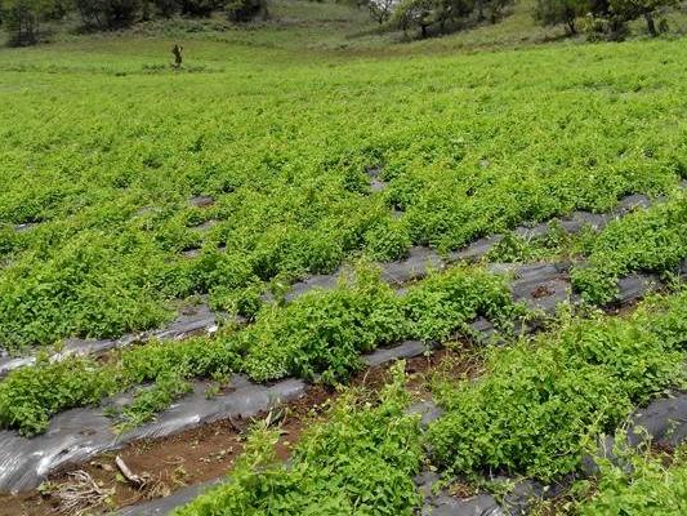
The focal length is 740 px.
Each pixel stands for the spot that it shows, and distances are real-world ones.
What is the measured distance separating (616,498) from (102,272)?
9613 millimetres

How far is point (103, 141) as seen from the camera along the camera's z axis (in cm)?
2566

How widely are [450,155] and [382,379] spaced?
32.9 feet

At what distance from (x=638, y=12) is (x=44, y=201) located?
39.2 metres

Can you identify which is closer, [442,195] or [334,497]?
[334,497]

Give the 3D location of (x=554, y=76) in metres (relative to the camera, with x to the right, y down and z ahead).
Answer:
(8.09, -6.93, 28.20)

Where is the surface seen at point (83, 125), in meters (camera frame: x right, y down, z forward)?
(-9.92, -5.03, 28.07)

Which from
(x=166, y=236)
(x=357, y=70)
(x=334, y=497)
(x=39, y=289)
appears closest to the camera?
(x=334, y=497)

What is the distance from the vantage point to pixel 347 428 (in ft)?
23.6

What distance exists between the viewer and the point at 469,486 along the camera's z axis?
24.1 feet

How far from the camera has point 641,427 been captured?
7533 mm

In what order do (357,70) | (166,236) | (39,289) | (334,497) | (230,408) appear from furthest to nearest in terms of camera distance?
(357,70)
(166,236)
(39,289)
(230,408)
(334,497)

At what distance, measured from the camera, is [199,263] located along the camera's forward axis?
509 inches

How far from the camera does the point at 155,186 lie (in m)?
19.8

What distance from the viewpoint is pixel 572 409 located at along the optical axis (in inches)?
305

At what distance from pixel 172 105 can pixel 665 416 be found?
1070 inches

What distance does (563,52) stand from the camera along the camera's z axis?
3655 cm

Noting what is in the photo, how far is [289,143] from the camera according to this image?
21.4 m

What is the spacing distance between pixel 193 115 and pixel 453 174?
1492 centimetres

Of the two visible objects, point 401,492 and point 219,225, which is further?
point 219,225

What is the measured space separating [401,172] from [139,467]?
11355mm

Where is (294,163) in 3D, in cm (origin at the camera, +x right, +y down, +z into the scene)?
(-127, -245, 1905)

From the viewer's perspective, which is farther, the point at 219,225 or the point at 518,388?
the point at 219,225
